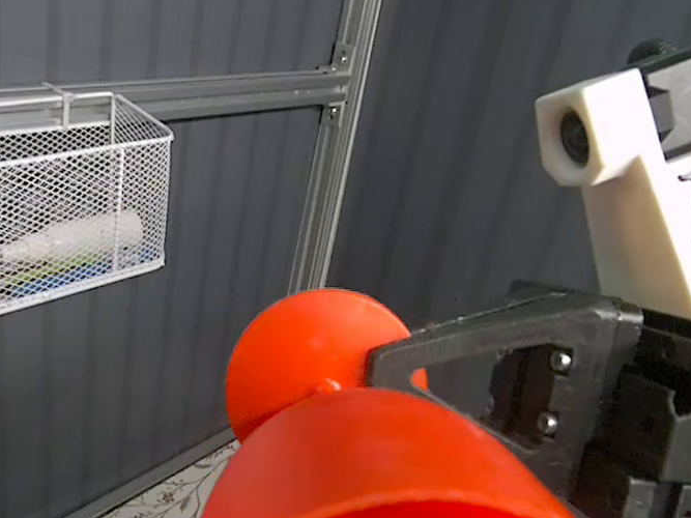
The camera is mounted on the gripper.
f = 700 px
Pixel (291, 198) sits 0.944 meters from the camera.
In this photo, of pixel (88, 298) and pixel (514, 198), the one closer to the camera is pixel (88, 298).
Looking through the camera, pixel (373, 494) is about 0.100 meters away.
